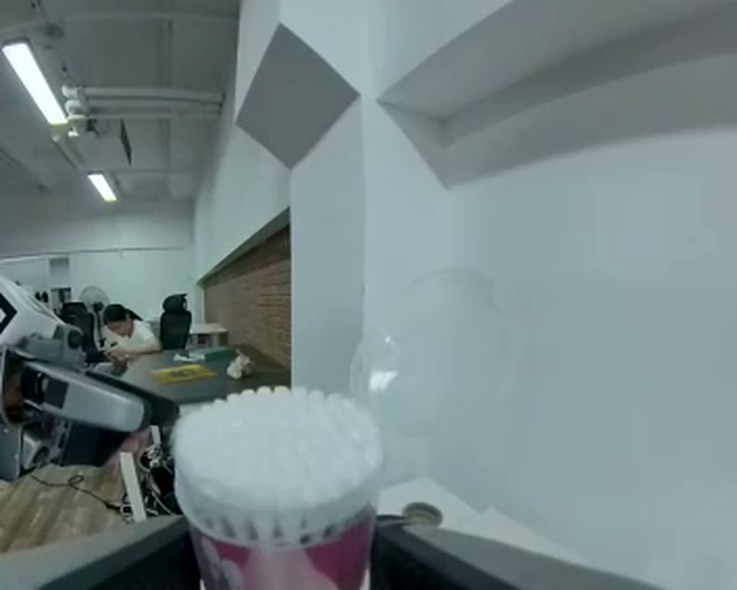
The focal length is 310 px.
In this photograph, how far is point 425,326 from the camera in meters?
0.638

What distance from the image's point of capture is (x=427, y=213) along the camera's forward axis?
654 millimetres

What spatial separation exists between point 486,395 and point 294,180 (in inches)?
28.90

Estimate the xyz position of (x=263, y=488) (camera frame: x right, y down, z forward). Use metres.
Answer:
(-0.023, 0.045, 0.061)

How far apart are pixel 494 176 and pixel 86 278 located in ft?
18.231

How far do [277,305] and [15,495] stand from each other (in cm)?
203.5

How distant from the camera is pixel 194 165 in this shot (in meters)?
3.975

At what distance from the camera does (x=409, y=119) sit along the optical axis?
632mm

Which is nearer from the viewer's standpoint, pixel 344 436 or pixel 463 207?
pixel 344 436

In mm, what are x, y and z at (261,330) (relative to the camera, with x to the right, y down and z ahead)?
(-672, 213, 1899)

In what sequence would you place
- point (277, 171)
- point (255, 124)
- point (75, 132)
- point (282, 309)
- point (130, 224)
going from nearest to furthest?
point (255, 124) < point (277, 171) < point (282, 309) < point (75, 132) < point (130, 224)

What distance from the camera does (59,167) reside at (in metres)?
3.144

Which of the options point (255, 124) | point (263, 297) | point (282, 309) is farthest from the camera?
point (263, 297)

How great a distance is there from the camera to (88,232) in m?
3.771

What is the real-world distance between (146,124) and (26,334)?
3918 millimetres

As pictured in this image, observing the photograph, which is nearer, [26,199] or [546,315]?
[546,315]

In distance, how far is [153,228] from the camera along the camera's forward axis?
4.375 m

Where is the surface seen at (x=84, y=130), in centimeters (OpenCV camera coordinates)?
(-249.2, -173.4, 212.0)

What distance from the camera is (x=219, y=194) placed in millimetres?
2442

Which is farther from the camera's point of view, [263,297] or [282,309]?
[263,297]

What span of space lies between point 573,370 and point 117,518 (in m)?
1.970

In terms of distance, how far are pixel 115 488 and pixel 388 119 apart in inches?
86.86

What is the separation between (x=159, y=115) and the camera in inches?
90.57
